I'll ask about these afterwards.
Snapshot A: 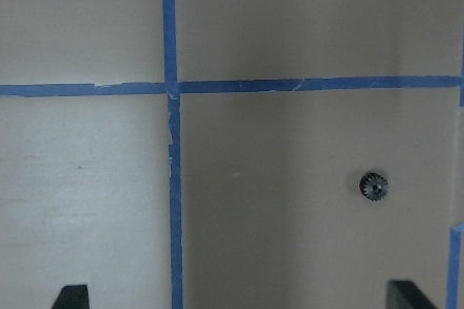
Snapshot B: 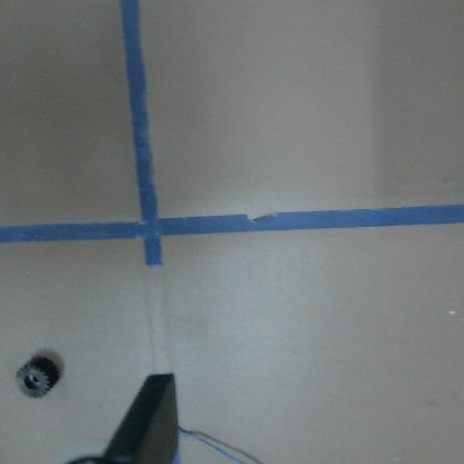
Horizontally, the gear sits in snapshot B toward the left.
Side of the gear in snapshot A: right.
